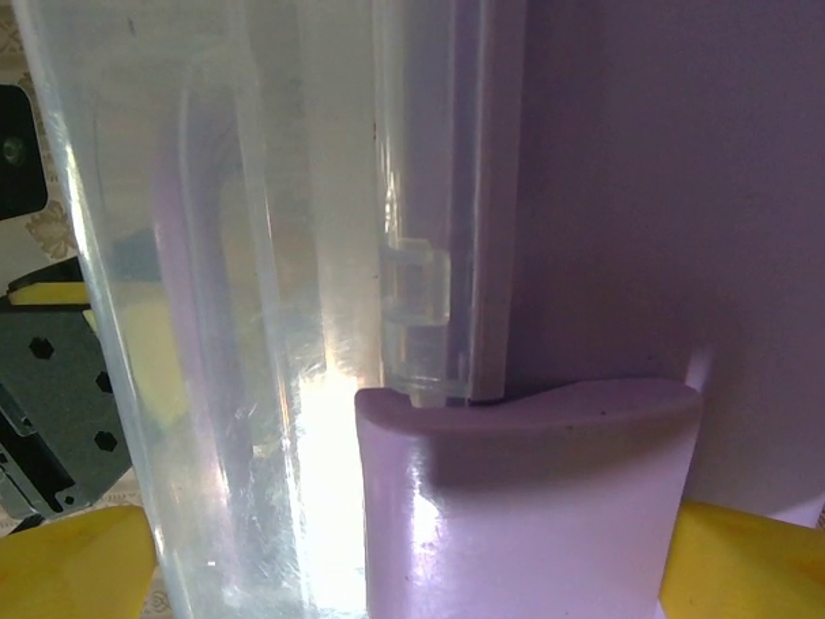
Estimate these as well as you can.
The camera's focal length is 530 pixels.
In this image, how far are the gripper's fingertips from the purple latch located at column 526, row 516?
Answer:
2.3 cm
